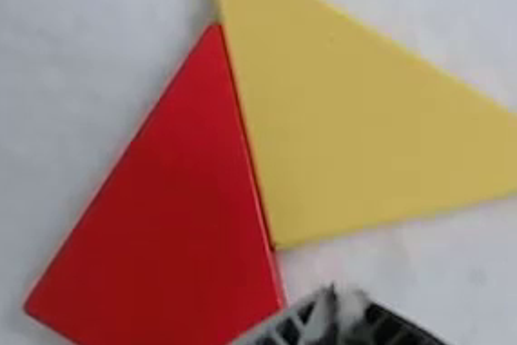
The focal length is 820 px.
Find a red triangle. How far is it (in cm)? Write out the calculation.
Location: (167, 235)
Edges: (116, 164), (276, 271)
Size in the image = √((276 - 116)² + (271 - 164)²) = 192 px
Real size ≈ 3.6 cm
Depth = focal length · real size / size in the image = 820 · 3.6 / 192 = 15.4 cm
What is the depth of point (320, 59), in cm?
15.5
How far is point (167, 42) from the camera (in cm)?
16.4
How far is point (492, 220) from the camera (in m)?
0.16
